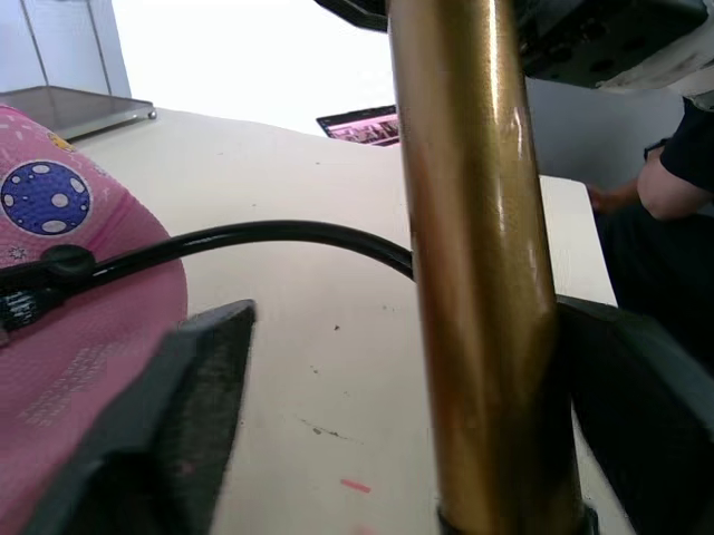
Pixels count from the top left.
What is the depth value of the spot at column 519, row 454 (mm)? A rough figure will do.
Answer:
76 millimeters
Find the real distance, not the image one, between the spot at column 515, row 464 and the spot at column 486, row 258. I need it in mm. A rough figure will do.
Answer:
36 millimeters
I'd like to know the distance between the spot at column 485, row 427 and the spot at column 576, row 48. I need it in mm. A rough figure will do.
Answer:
107 millimeters
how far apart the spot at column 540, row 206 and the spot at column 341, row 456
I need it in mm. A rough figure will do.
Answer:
138 millimeters
